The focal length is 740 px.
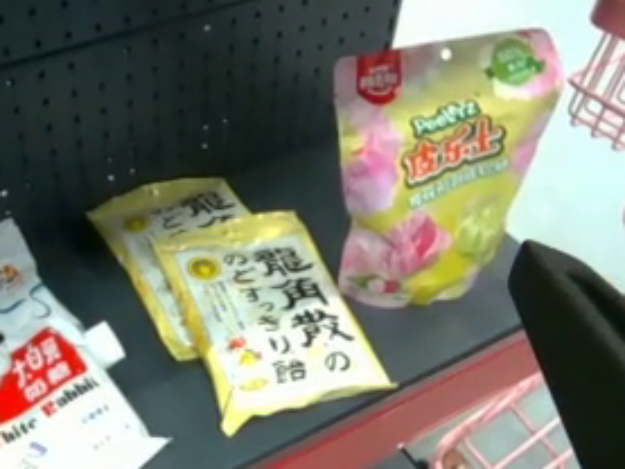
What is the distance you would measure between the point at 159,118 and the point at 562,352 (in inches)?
21.72

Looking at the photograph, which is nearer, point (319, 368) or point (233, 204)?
point (319, 368)

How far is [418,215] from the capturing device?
565 millimetres

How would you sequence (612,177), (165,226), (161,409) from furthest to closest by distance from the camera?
(612,177) > (165,226) > (161,409)

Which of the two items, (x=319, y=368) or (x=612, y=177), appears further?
(x=612, y=177)

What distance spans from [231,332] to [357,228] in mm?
126

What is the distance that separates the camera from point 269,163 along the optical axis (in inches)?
28.60

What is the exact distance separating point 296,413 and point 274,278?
11.3 centimetres

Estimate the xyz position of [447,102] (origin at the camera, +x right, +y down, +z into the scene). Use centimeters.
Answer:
(8.9, -8.9, 54.3)

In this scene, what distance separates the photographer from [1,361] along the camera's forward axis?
0.461m

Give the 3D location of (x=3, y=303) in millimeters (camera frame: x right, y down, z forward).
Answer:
(-218, 48, 493)

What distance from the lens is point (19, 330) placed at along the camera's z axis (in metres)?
0.479

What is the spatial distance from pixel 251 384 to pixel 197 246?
136 millimetres

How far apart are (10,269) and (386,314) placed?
0.963 ft

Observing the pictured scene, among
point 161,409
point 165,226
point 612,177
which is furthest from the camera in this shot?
point 612,177

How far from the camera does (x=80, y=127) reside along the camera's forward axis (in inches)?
23.17

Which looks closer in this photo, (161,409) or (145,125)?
(161,409)

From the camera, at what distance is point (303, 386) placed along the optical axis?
518 mm

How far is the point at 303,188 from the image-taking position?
0.708 metres

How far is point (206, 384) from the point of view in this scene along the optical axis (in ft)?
1.717

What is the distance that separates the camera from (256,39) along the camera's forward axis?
65.2cm

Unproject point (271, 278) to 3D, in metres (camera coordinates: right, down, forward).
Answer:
(-0.033, 0.035, 0.581)

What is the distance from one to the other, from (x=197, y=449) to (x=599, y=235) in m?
1.122
